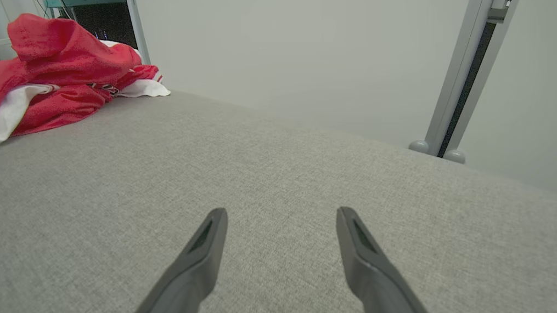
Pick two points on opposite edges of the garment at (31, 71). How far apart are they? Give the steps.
Physical size ≈ 12.5 cm
Opposite edges: (19, 17), (45, 129)
Size in pixels = √((45 − 19)² + (129 − 17)²) = 115 px
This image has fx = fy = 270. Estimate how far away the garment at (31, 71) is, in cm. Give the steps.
Depth = focal length × physical size / size in pixels = 270 × 12.5 / 115 = 29.3 cm
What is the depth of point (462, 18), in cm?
43.8
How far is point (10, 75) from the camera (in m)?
0.30
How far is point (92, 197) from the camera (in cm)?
20.3
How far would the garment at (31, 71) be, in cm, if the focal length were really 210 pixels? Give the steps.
Depth = focal length × physical size / size in pixels = 210 × 12.5 / 115 = 22.8 cm
